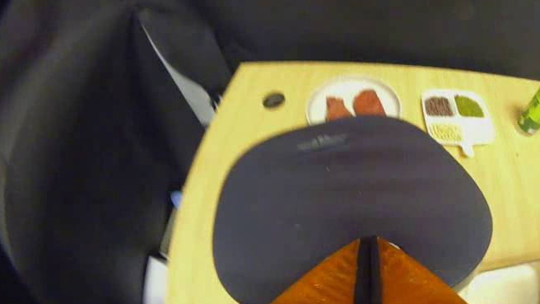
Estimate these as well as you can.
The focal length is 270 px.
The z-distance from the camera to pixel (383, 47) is 57.1 cm.
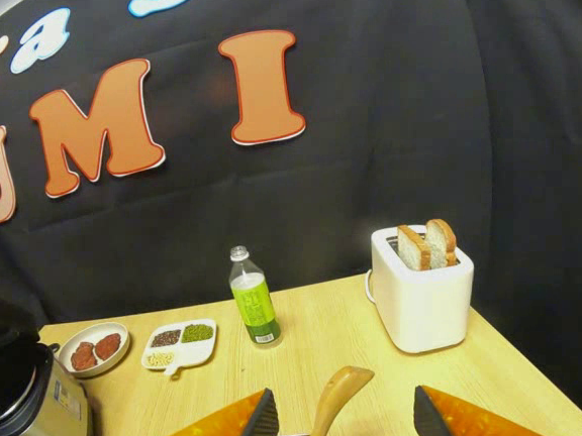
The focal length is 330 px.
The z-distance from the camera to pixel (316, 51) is 61.8 cm.
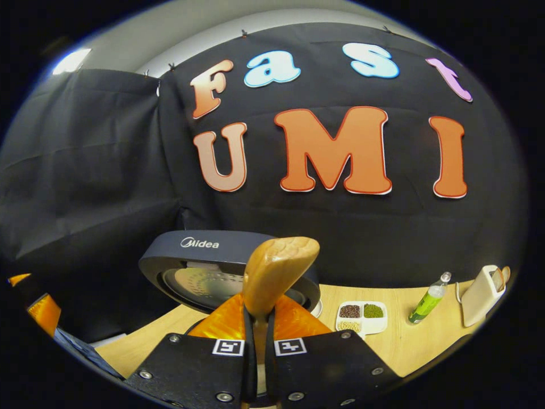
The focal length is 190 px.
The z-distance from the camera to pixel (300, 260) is 8.4 cm.
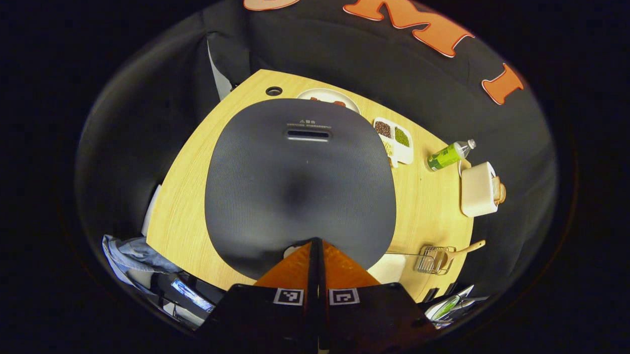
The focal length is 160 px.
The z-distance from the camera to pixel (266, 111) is 17.5 cm.
